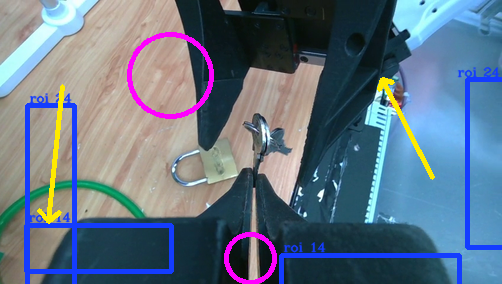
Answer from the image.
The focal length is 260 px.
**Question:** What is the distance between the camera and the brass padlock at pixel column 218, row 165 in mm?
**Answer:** Approximately 403 millimetres

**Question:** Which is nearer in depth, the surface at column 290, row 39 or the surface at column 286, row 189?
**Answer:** The surface at column 290, row 39

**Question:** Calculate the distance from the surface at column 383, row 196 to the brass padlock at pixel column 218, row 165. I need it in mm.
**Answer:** Approximately 279 millimetres

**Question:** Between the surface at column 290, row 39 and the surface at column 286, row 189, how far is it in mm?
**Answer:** Approximately 289 millimetres

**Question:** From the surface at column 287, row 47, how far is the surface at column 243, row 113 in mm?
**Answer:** Approximately 287 millimetres

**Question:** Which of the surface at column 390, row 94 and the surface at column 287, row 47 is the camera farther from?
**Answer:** The surface at column 390, row 94

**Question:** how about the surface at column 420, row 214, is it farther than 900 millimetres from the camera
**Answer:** No

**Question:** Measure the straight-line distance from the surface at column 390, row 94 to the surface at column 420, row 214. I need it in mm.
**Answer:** Approximately 226 millimetres

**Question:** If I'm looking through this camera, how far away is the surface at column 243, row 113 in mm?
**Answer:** Approximately 452 millimetres

